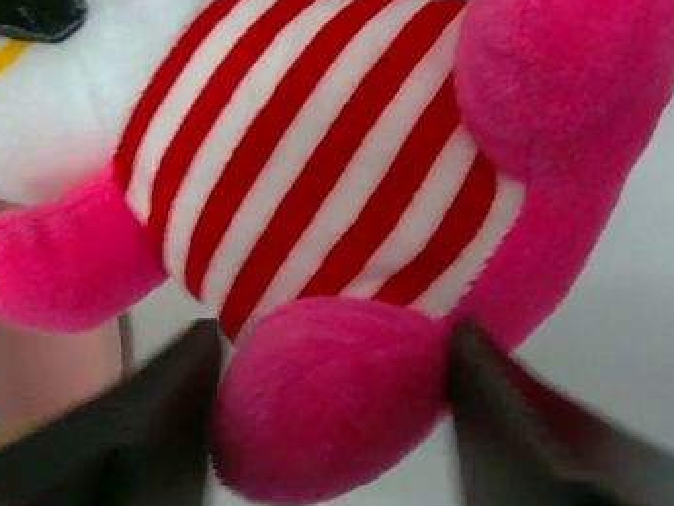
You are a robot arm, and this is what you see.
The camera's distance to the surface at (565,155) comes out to 12 cm.
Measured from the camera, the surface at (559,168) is 12 cm away.
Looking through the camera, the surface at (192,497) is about 12 cm away.
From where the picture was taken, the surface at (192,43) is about 14 cm away.
